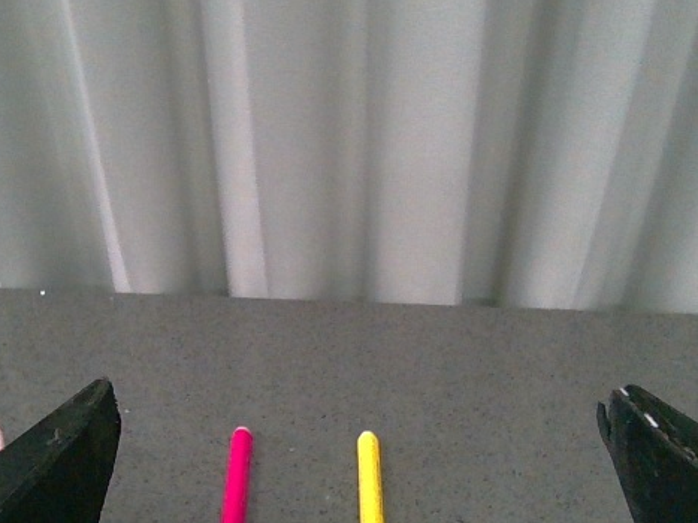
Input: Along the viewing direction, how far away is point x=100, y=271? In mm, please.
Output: About 681 millimeters
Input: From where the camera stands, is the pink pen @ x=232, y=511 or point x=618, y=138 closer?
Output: The pink pen @ x=232, y=511
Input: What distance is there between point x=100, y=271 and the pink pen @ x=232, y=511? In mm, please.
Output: About 389 millimeters
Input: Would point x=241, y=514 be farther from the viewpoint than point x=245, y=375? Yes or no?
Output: No
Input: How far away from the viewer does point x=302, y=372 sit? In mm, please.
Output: About 545 millimeters
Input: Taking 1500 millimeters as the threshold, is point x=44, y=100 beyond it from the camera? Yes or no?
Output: No
